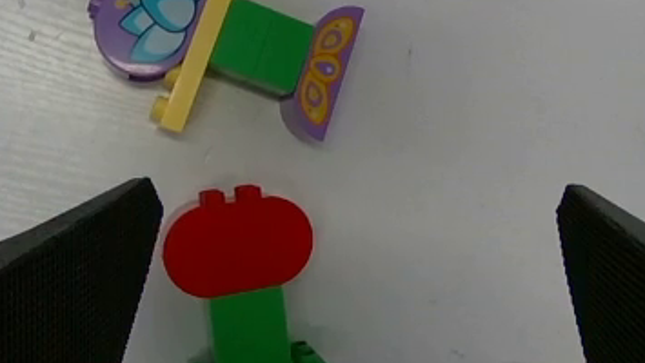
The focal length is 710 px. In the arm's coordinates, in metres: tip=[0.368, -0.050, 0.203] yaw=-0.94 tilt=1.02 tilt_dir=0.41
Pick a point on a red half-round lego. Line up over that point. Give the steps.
Red half-round lego: pixel (246, 244)
Going straight down, the gripper lands at: (233, 189)
Error right in the picture ≈ 0.004 m
Error up in the picture ≈ -0.023 m
Picture right, in the arm's axes = (cos(yaw), sin(yaw)) = (cos(-0.94), sin(-0.94)) = (0.590, -0.808)
Picture up, in the arm's axes = (-sin(yaw), cos(yaw)) = (0.808, 0.590)
Move = error right × picture right + error up × picture up = 0.004 × (0.590, -0.808) + (-0.023) × (0.808, 0.590) = (-0.016, -0.017) m
New position = tip + move = (0.368, -0.050) + (-0.016, -0.017) = (0.352, -0.067) m
Distance to move = √((-0.016)² + (-0.017)²) = 0.023 m
Lined up already (within 0.02 m)? 0.023 ≥ 0.02, so no
